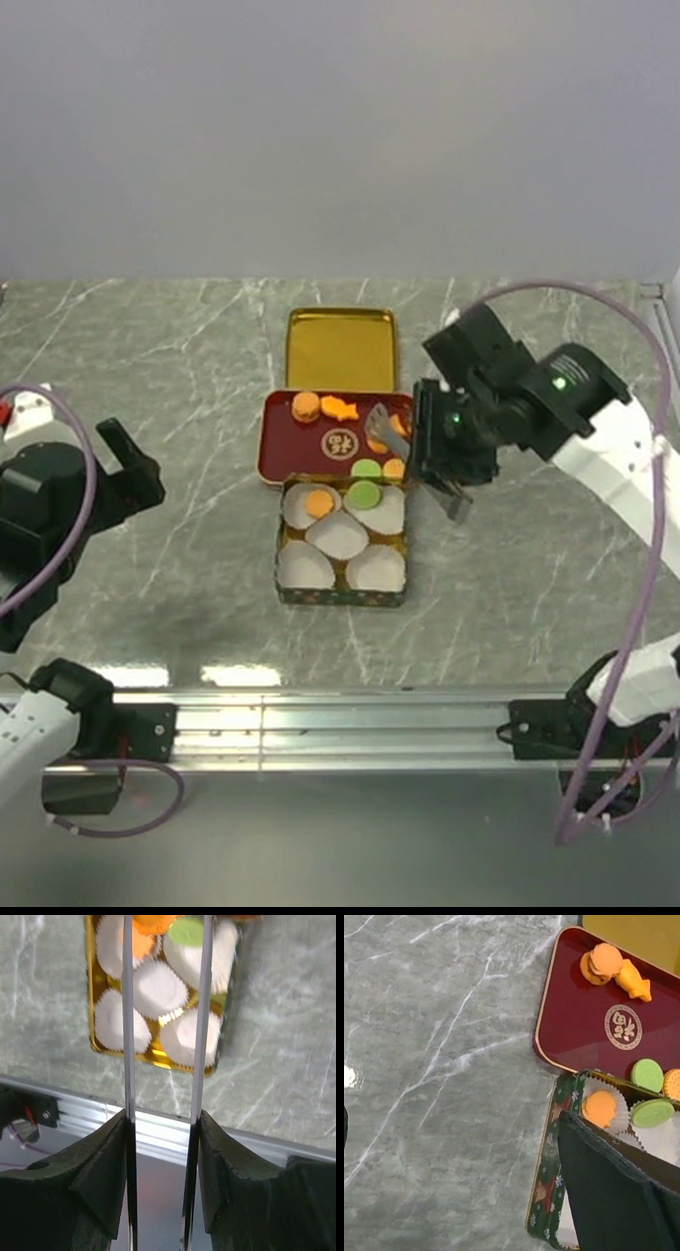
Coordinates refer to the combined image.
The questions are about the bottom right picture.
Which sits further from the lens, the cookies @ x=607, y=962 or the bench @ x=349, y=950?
cookies
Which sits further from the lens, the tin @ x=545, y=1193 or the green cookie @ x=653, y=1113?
green cookie
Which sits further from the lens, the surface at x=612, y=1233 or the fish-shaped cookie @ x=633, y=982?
fish-shaped cookie @ x=633, y=982
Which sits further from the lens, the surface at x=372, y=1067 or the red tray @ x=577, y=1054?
red tray @ x=577, y=1054
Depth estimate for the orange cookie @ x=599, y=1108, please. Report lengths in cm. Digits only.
42.4
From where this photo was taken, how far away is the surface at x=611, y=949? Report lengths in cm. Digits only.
45.0
